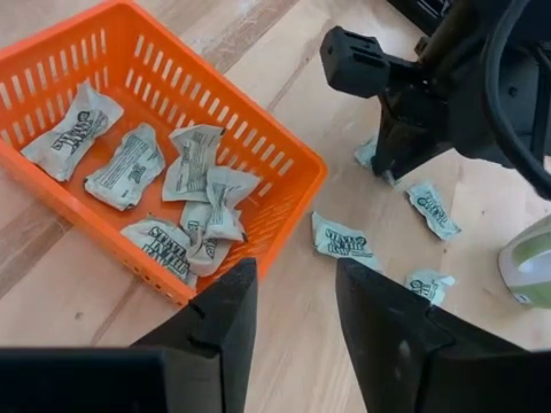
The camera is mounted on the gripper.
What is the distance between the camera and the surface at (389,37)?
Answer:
0.442m
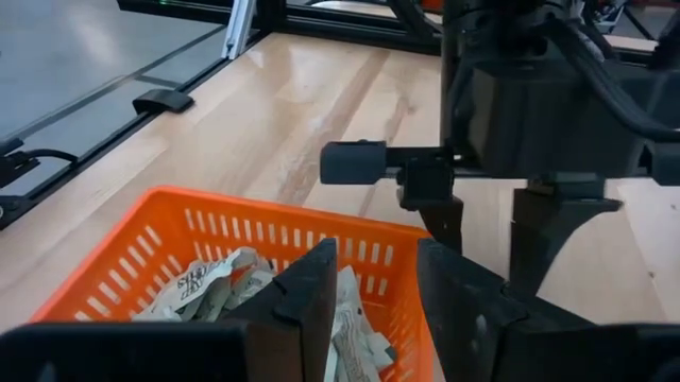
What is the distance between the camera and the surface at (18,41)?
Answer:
2.325m
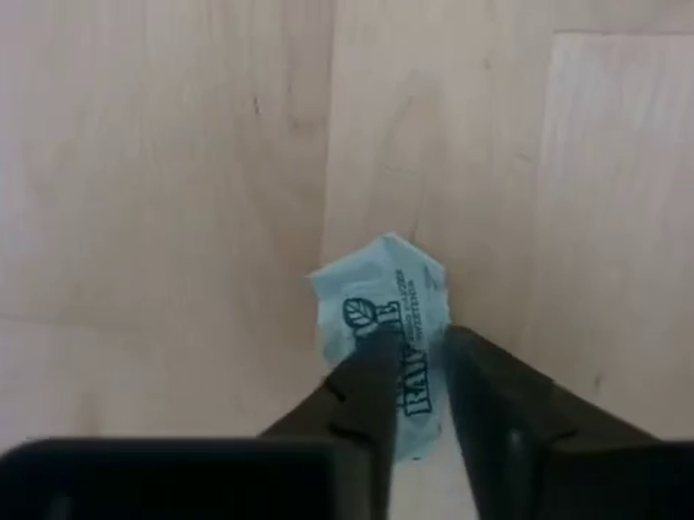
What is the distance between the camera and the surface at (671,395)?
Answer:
0.093m
